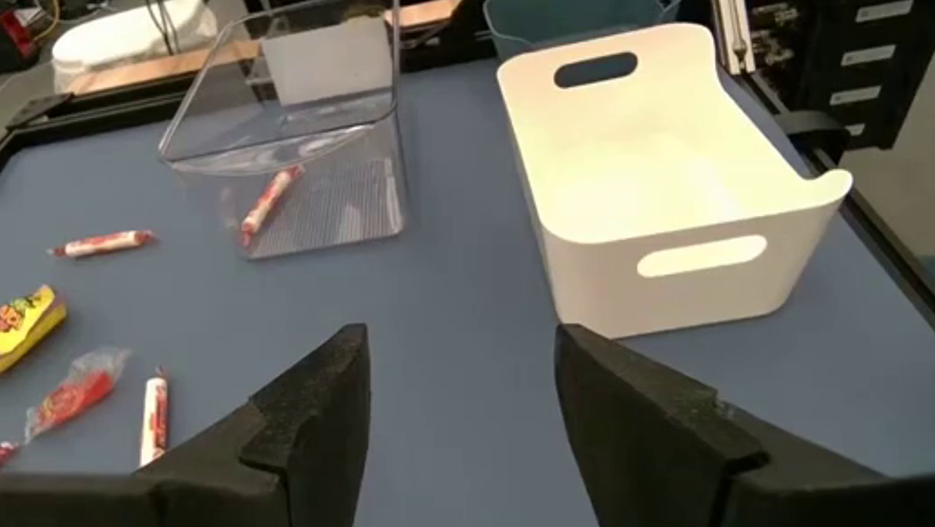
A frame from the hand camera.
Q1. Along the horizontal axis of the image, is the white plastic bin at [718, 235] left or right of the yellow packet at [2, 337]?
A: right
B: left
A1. A

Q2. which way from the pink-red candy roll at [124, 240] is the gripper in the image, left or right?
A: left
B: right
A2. B

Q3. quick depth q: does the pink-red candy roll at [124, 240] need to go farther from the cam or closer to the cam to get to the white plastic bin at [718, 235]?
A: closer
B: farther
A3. A

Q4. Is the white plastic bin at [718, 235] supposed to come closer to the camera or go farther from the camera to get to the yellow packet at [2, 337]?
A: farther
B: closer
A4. A

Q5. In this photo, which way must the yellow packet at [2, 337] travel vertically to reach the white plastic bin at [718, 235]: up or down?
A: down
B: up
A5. B

